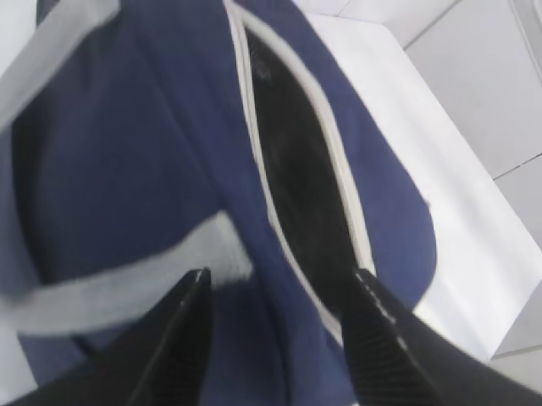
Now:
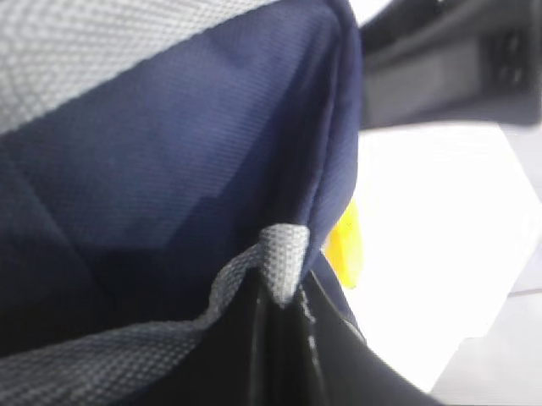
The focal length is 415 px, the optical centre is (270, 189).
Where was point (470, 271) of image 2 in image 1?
[462, 302]
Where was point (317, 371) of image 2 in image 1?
on the gripper
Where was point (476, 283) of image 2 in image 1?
[469, 314]
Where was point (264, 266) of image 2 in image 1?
moved
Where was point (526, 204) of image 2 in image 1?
[520, 245]
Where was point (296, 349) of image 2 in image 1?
on the gripper
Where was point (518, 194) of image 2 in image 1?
[511, 235]
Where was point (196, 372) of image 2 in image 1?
on the gripper
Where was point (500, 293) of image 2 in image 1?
[496, 325]
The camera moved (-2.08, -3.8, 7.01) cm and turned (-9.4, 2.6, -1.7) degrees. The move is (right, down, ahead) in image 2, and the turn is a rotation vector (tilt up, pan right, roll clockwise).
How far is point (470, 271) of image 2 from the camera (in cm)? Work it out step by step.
Same point in image 1: (462, 302)
Lens distortion: small
Without the rotation = (462, 302) rotated by (9.4, -2.6, 1.7) degrees = (432, 235)
Disparity in x = 432 - 470 = -38 px
Pixels from centre = 432 - 270 = 162 px
Depth = (focal length * move right - pixels from centre * move ahead) / disparity = (415 * (-2.08) - 162 * 7.01) / (-38) = (-863.2 - 1135.62) / (-38) = -1998.82 / (-38) = 52.6 cm
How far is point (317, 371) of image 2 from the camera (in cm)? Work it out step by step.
Same point in image 1: it moves with the camera, so can't triangulate
Estimated depth ~ 7.0 cm
